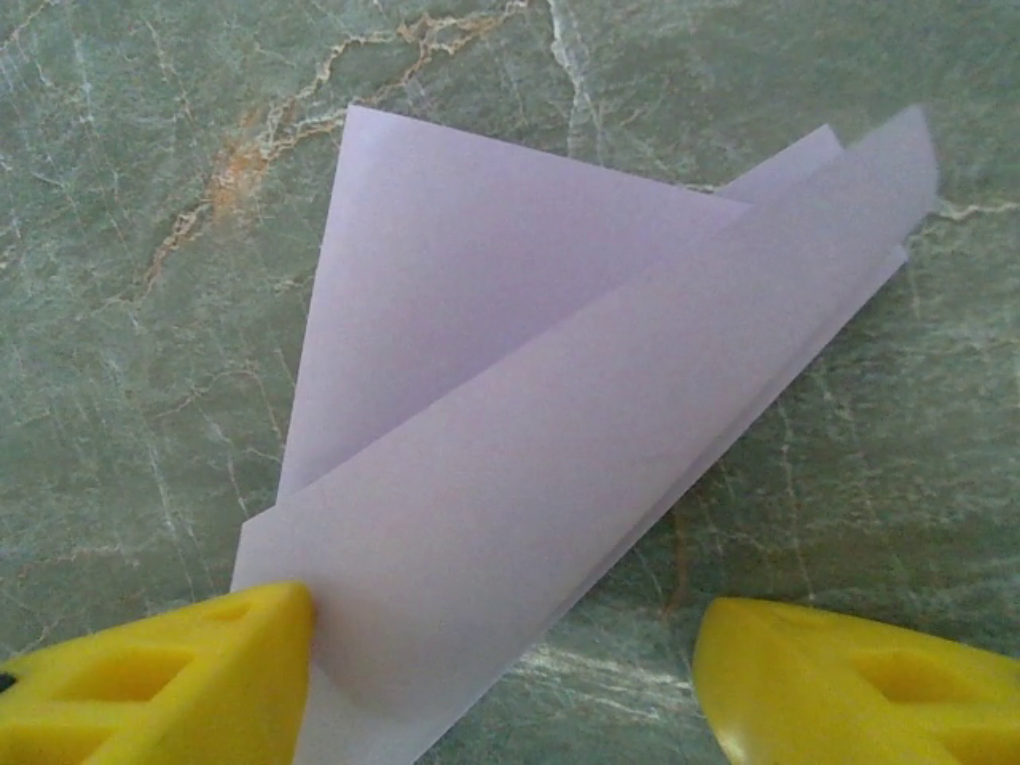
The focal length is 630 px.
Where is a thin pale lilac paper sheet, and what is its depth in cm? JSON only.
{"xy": [547, 335], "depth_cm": 8.9}
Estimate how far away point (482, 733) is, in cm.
10.7
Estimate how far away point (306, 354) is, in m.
0.109
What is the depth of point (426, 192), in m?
0.095
